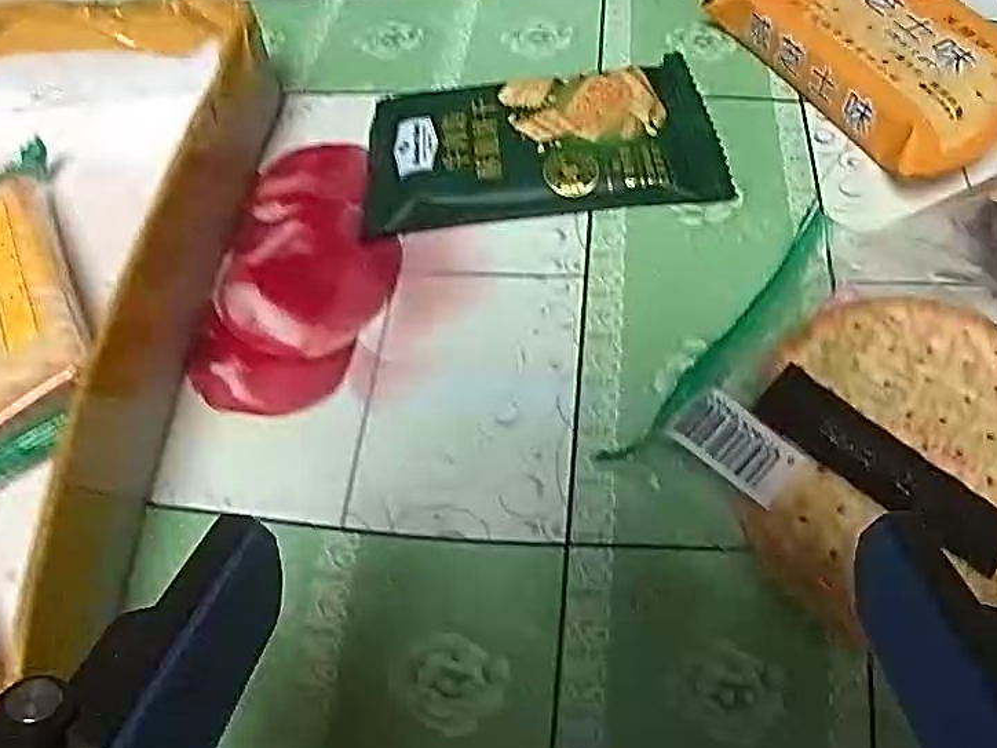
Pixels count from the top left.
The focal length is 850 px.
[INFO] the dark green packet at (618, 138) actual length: 9.1 cm
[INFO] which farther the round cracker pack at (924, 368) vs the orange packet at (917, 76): the orange packet
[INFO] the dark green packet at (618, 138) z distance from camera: 21.4 cm
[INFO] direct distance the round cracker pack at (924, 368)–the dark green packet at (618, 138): 9.6 cm
